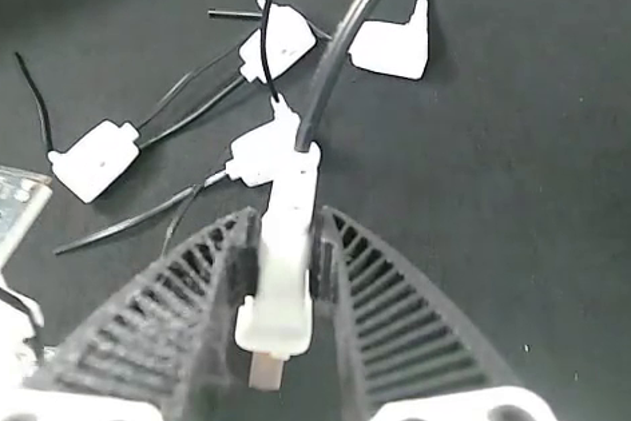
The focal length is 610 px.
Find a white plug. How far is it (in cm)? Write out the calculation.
Position in the image: (106, 150)
Endpoints: (63, 184), (129, 123)
Apparent span = sqrt((129 - 63)**2 + (184 - 123)**2) = 90 px
True span ~ 5.7 cm
Distance = focal length * true span / apparent span = 610 * 5.7 / 90 = 38.6 cm
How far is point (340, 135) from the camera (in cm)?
38.0
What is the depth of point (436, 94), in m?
0.376
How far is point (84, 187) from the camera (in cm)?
39.7
